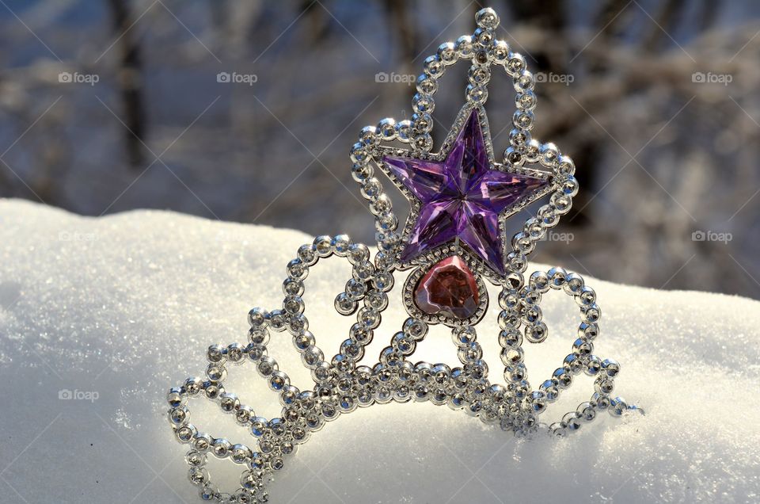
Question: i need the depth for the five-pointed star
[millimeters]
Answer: Around 243 mm

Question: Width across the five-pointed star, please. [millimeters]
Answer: Around 31 mm

